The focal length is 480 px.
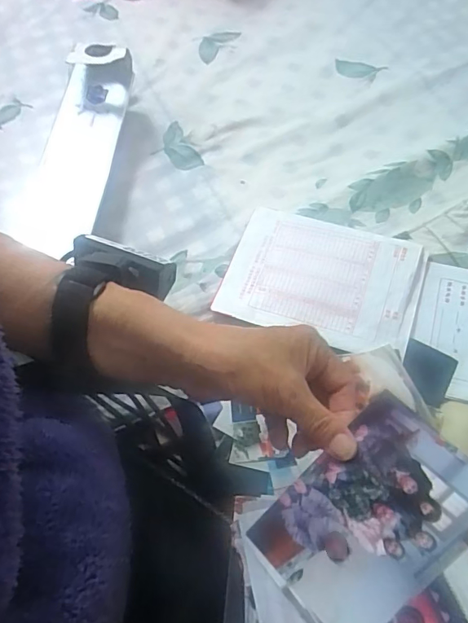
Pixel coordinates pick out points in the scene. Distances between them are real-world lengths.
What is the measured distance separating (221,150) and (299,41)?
24.8cm

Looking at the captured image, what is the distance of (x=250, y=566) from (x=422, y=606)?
9.8 cm

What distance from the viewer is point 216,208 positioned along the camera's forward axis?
1.879 ft

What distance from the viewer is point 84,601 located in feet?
0.832

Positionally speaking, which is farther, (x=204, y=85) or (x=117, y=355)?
(x=204, y=85)

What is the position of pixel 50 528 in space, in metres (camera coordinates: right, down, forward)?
(-0.101, 0.120, 0.266)

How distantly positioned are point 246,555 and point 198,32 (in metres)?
0.746

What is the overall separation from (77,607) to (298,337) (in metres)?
0.194

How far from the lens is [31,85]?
72.2cm

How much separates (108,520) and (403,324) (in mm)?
315

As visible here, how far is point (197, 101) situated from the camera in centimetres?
67.8

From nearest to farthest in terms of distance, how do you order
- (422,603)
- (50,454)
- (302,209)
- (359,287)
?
(422,603) < (50,454) < (359,287) < (302,209)

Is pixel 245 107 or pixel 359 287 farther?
pixel 245 107

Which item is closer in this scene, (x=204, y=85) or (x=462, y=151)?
(x=462, y=151)

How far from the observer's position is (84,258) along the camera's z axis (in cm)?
32.8

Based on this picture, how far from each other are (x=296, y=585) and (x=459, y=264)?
1.217ft

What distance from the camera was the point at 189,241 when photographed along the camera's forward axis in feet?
1.796

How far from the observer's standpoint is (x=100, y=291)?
30.2cm

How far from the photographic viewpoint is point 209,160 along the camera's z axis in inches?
24.33

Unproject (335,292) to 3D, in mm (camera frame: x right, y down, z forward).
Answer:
(101, -18, 475)

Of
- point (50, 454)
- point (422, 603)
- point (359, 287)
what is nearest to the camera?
point (422, 603)

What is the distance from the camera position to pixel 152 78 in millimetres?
712

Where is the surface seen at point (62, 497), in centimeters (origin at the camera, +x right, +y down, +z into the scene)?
(-9.8, 10.7, 27.8)
